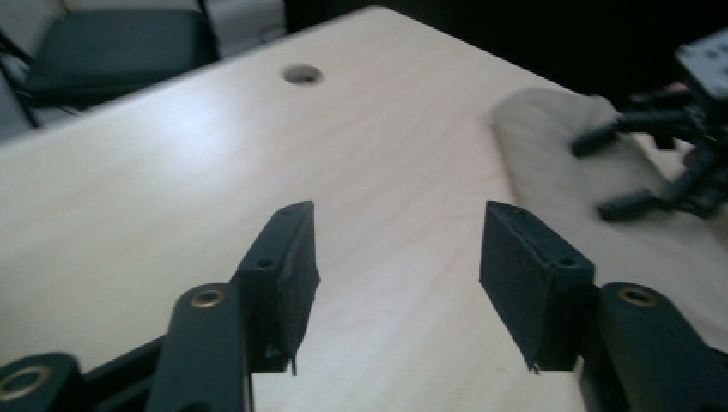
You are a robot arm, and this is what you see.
Let me know the depth of the surface at [692, 230]. [centimeters] A rough figure will do.
I'd estimate 32 cm.
Pick the nearer of the cloth at pixel [550, 146] and the surface at [399, 332].
Looks like the surface at [399, 332].
Camera distance of the surface at [629, 230] (centimeters)? A rough figure will do.
Somewhere near 31 cm.
what depth is the surface at [699, 213] at
[centimeters] A rough figure will do.
It's about 28 cm away.
What distance is the surface at [478, 134] from the camera at (centimeters)? A rough figure will do.
It's about 42 cm away.
At what distance from the camera does the surface at [497, 136] appear (centimeters)? A rough figure will do.
Maybe 42 cm.
Quick one: depth of the surface at [131, 284] (centimeters)? A rough figure will do.
Roughly 27 cm.
Tell me the distance between the surface at [497, 136] and the surface at [629, 230]. [centimeters] A rough figure will do.
About 16 cm apart.
